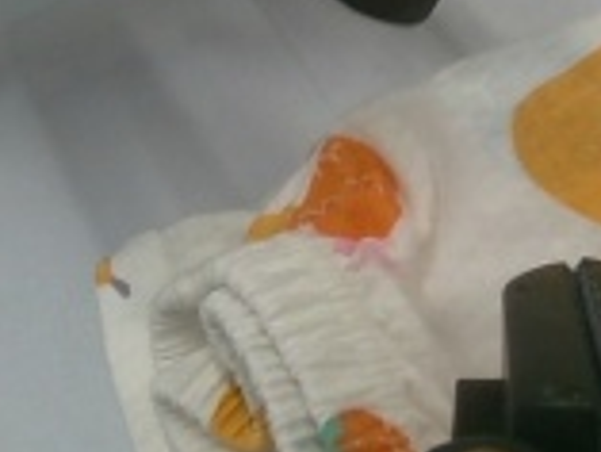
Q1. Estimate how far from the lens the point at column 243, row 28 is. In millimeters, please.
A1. Approximately 252 millimeters.

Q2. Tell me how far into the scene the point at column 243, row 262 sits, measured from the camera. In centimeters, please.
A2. 14.8 centimeters from the camera.

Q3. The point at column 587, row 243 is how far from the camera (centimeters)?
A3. 15.7 centimeters from the camera.

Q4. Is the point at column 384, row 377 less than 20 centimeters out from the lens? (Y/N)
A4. Y

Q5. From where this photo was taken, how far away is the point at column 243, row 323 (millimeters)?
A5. Around 142 millimeters.

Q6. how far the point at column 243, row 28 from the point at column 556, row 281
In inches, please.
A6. Around 6.6 inches.

